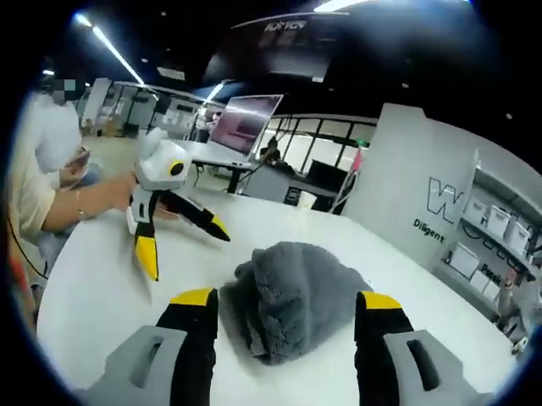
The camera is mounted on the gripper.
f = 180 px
Could you estimate how far the spot at pixel (204, 93) is from the camera? [m] -> 4.6m
Please determine how far apart the spot at pixel (166, 184) and the spot at pixel (321, 128) are. [m] -> 4.7m
Is the spot at pixel (201, 104) more remote from the camera than the spot at pixel (166, 184)? True or false? -> true
closer to camera: the spot at pixel (321, 128) or the spot at pixel (393, 150)? -> the spot at pixel (393, 150)
Length of the straight line joining the spot at pixel (240, 250) and the spot at pixel (393, 150)? [m] -> 2.8m
camera to the spot at pixel (240, 250) distance pls
[m] -> 0.3m
